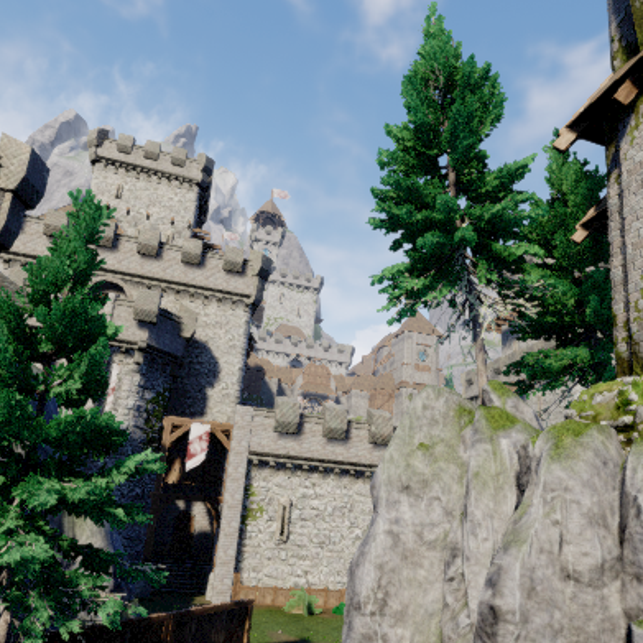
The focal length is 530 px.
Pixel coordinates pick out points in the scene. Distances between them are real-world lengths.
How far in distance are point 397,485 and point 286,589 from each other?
21742mm

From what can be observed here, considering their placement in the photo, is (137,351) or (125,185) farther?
(125,185)

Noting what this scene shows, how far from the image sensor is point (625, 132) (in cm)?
1022

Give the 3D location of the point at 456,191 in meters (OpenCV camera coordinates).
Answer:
(4.04, -3.77, 16.05)

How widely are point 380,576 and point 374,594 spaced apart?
345 millimetres

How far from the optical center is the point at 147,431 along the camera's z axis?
32.3 meters

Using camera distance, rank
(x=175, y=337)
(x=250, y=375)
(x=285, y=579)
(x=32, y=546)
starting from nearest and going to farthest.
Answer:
(x=32, y=546) < (x=285, y=579) < (x=175, y=337) < (x=250, y=375)

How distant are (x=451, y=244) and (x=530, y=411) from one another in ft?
16.9

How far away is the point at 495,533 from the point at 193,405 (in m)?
30.4

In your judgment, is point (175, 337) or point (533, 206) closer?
point (533, 206)

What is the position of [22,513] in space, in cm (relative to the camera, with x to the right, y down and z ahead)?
(-557, 363, 962)

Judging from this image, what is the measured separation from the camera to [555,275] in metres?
17.5

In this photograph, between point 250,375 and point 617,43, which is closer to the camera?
point 617,43

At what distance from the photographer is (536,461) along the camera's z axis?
786 centimetres

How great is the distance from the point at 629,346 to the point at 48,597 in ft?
36.0

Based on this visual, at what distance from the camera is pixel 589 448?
7374 millimetres

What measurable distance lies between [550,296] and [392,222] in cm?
577

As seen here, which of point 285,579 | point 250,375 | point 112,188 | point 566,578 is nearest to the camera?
point 566,578

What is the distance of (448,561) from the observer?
8.69 m

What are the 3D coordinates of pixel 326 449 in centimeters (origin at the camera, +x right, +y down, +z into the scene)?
(34, 788, 3117)

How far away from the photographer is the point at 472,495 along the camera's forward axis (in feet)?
29.4

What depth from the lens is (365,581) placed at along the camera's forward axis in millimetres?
9039

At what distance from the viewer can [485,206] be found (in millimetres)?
14857
